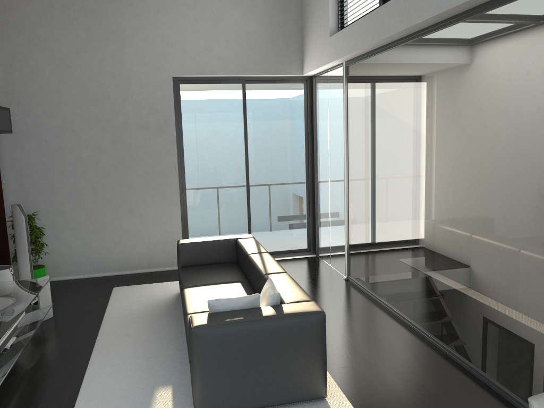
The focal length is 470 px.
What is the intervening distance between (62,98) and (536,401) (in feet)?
20.2

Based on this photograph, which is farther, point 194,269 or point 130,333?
point 194,269

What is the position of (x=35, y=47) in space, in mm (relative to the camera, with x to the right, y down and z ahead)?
(-3002, -1989, 5989)

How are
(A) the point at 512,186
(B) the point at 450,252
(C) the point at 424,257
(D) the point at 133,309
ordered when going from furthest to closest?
(D) the point at 133,309, (C) the point at 424,257, (B) the point at 450,252, (A) the point at 512,186

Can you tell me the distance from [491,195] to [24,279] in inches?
197

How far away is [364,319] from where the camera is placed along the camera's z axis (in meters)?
4.72

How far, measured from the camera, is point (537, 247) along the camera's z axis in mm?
2886

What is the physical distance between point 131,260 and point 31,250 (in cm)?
126

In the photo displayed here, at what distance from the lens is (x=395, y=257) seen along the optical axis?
4713mm

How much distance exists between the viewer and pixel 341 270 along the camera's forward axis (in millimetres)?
6251

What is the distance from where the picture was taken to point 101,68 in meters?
6.20

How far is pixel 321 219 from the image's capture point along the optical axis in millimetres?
6911

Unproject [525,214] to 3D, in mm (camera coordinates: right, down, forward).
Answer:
(1596, 69, 2971)

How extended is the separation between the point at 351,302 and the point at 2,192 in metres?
4.64

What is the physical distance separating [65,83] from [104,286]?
2.68 m

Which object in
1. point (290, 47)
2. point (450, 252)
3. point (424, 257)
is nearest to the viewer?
point (450, 252)

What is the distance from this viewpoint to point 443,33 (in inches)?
145

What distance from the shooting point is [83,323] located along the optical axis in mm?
4850

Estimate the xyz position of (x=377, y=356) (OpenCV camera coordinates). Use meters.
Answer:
(0.88, 1.27, 3.93)

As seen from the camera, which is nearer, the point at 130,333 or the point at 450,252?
the point at 450,252

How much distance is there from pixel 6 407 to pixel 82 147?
146 inches

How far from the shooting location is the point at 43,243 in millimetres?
6318
